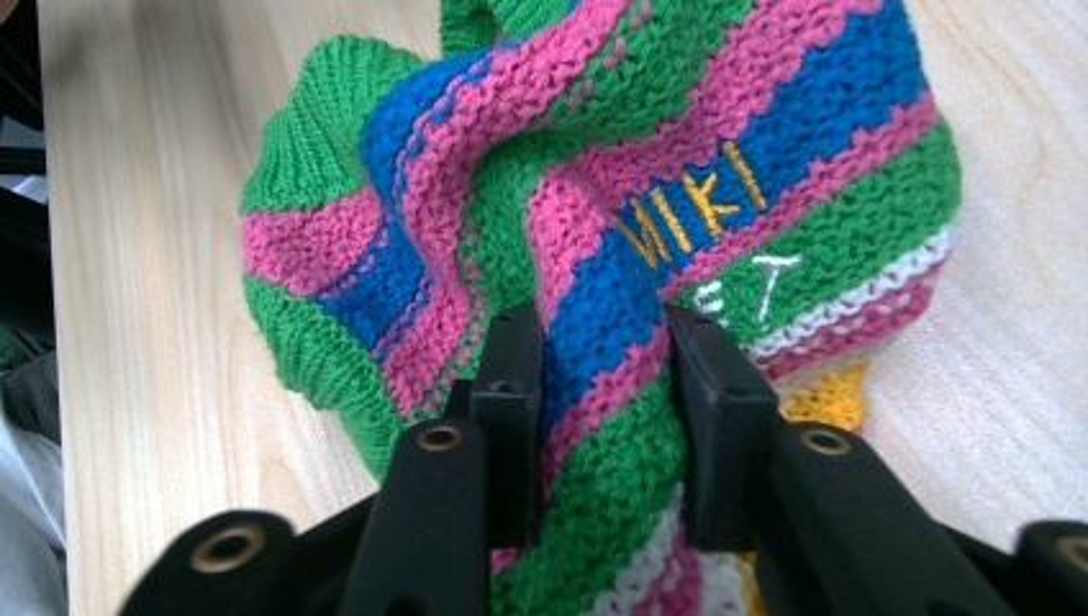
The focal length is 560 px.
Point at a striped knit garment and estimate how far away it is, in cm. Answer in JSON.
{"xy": [640, 155], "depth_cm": 8.9}
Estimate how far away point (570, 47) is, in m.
0.08
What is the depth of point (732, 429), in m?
0.07
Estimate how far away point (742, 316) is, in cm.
9.1
